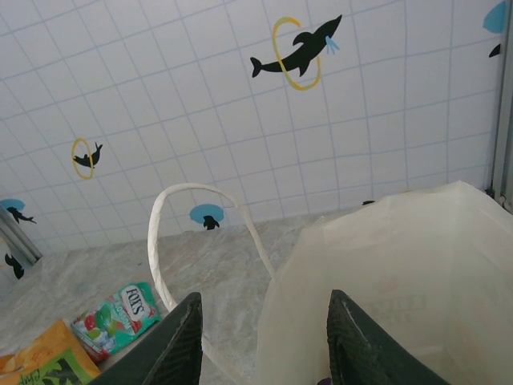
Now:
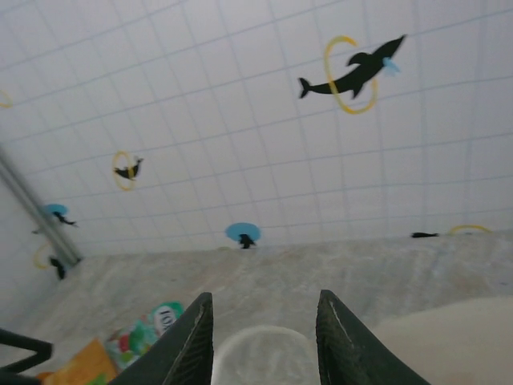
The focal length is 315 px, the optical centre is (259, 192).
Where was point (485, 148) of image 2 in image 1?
[418, 117]
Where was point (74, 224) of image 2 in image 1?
[32, 219]
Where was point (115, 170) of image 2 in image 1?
[74, 158]
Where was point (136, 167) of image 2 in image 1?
[96, 154]
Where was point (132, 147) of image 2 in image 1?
[91, 133]
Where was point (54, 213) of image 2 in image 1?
[9, 209]
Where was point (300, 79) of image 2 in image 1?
[251, 59]
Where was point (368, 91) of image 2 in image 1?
[313, 68]
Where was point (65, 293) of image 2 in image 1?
[24, 289]
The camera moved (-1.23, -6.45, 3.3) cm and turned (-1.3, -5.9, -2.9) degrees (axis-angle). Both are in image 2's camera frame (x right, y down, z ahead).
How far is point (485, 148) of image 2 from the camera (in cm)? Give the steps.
In image 1: (418, 117)
Lens distortion: small
Corrected for the turn = (418, 117) rotated by (1.3, 5.9, 2.9) degrees = (466, 114)
Disparity in y = 114 - 148 = -34 px
Pixels from centre = 114 - 192 = -78 px
Depth = (focal length × move down - pixels from centre × move ahead) / disparity = (315 × (-6.45) - (-78) × 3.3) / (-34) = (-2031.75 - (-257.4)) / (-34) = -1774.35 / (-34) = 52.2 cm
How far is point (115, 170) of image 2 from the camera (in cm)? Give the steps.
In image 1: (74, 158)
Lens distortion: small
Corrected for the turn = (74, 158) rotated by (1.3, 5.9, 2.9) degrees = (117, 145)
Disparity in y = 145 - 170 = -25 px
Pixels from centre = 145 - 192 = -47 px
Depth = (focal length × move down - pixels from centre × move ahead) / disparity = (315 × (-6.45) - (-47) × 3.3) / (-25) = (-2031.75 - (-155.1)) / (-25) = -1876.65 / (-25) = 75.1 cm
